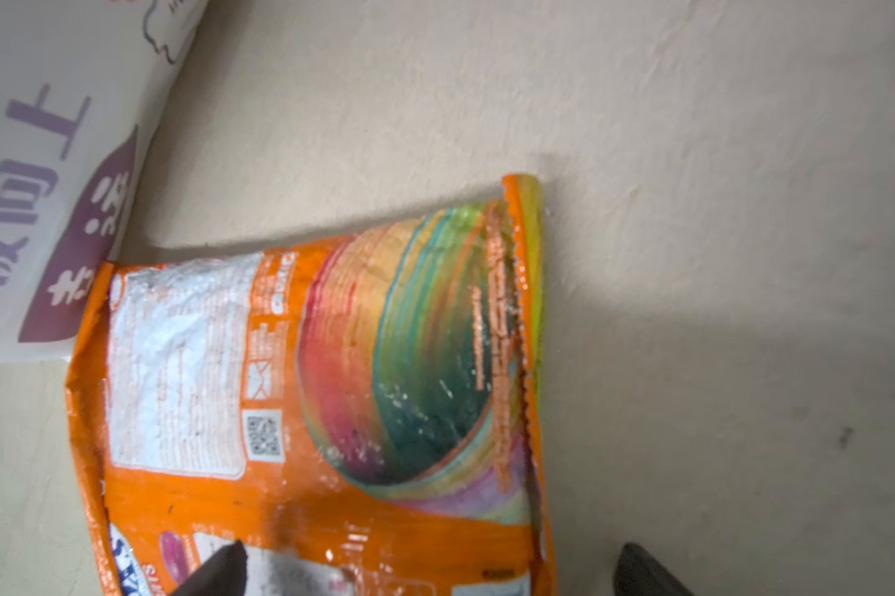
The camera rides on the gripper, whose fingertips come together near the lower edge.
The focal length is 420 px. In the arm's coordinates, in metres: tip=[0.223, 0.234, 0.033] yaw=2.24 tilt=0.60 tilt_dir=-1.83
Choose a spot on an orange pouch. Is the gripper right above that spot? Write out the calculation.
Orange pouch: at (302, 395)
Spot straight below the gripper: (424, 575)
Gap right in the picture ~ -0.027 m
Gap up in the picture ~ 0.039 m
Picture right, in the arm's axes = (cos(yaw), sin(yaw)) = (cos(2.24), sin(2.24)) = (-0.620, 0.784)
Picture up, in the arm's axes = (-sin(yaw), cos(yaw)) = (-0.784, -0.620)
Move = gap right * picture right + gap up * picture up = -0.027 * (-0.620, 0.784) + 0.039 * (-0.784, -0.620) = (-0.014, -0.045) m
Goal = tip + move = (0.223, 0.234) + (-0.014, -0.045) = (0.209, 0.189) m
Length of the move = sqrt((-0.014)**2 + (-0.045)**2) = 0.047 m
Lined up (within 0.02 m)? 0.047 >= 0.02, so no
